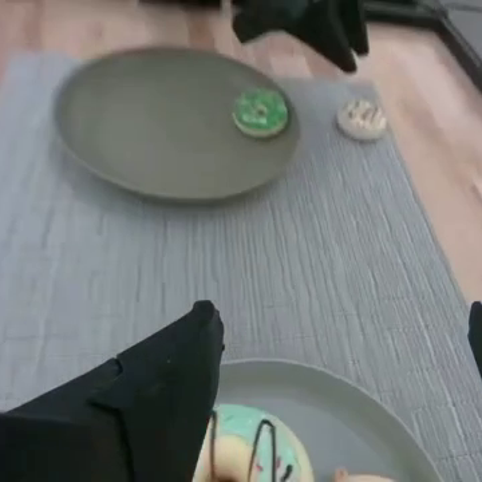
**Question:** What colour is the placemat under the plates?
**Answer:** Bluish grey.

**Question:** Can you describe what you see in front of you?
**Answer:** Two round plates sit on a placemat over a light wooden surface, with donut-like items on and around them. One item is on the far plate, another lies on the mat beside it, and the near plate holds a frosted donut and part of something else. Black gripper parts show at the edges of the view, and another dark, gripper-like object is near the top.

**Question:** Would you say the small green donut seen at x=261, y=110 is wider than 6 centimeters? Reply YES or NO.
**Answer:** NO

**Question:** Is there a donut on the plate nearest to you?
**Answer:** Yes, a frosted one.

